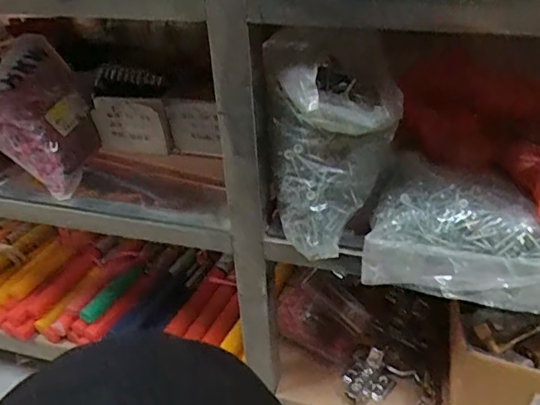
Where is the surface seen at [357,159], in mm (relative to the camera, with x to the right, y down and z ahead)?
(67, -33, 399)

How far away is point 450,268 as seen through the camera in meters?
0.398

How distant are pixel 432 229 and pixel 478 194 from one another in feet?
0.179

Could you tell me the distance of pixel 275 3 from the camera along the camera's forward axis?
1.081 feet

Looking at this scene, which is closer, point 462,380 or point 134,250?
point 462,380

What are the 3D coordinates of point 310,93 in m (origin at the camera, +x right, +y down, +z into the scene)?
(0.027, -0.071, 0.341)

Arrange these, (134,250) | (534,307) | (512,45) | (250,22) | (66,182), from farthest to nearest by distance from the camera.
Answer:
1. (134,250)
2. (66,182)
3. (512,45)
4. (534,307)
5. (250,22)

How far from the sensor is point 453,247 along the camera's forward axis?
39.7 centimetres

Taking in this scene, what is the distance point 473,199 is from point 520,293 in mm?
77

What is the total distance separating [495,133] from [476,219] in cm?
12.6

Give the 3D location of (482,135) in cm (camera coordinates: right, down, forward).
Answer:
(19.6, -6.2, 48.1)

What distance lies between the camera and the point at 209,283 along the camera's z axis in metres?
0.665

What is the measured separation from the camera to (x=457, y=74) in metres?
0.445

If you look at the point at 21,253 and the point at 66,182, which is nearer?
the point at 66,182

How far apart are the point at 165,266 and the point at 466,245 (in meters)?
0.422

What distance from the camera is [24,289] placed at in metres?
0.673

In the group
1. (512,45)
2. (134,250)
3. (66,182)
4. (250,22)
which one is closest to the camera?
(250,22)

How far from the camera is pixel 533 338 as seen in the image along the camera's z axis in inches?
19.36

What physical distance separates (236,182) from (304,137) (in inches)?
3.32

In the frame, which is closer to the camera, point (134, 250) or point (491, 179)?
point (491, 179)

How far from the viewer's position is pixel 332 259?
1.437 ft

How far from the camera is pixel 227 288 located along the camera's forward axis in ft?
2.162

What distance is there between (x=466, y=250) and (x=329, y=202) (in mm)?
110
